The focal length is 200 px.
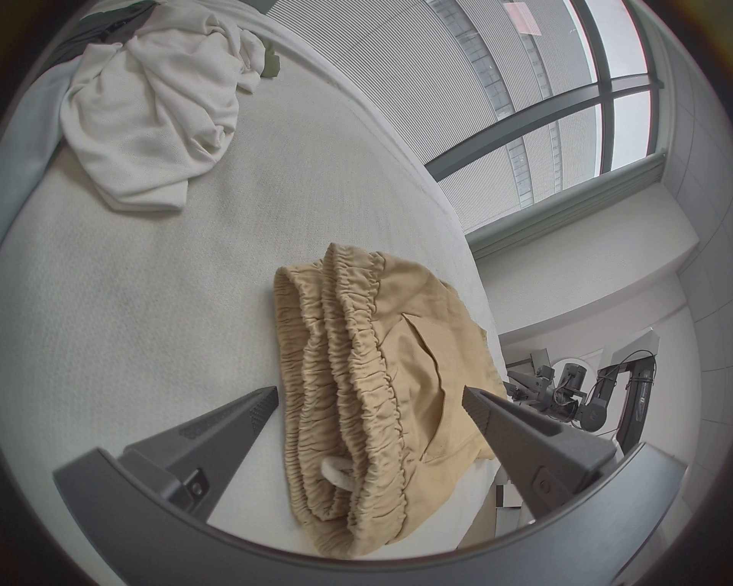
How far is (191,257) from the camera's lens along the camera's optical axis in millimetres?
73

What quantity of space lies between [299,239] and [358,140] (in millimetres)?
272

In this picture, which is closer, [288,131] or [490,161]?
[288,131]

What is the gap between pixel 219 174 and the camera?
0.305 feet

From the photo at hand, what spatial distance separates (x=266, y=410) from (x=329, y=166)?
0.223 meters

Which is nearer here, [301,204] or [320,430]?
[320,430]

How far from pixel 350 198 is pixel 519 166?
1.564 m

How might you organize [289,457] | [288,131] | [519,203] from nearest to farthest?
1. [289,457]
2. [288,131]
3. [519,203]

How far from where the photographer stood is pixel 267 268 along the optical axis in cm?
10.5

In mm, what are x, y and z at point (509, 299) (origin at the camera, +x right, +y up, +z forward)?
(1288, -52, 1534)

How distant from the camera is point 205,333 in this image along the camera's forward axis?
0.070 m

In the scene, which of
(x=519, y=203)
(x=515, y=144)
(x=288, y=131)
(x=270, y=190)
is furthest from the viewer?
(x=519, y=203)

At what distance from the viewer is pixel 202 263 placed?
0.077m

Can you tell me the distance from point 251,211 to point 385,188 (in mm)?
237

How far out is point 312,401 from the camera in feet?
0.263

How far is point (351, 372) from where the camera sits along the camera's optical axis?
0.258ft

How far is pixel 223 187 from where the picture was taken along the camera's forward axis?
0.307 feet

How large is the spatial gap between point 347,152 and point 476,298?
0.572 meters

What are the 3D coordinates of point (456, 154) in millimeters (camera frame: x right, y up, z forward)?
(580, 898, 1035)

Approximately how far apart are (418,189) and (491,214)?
53.07 inches

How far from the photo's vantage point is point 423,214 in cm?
40.8

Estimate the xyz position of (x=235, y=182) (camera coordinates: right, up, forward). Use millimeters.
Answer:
(-83, 71, 101)

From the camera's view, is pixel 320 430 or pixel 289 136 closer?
pixel 320 430
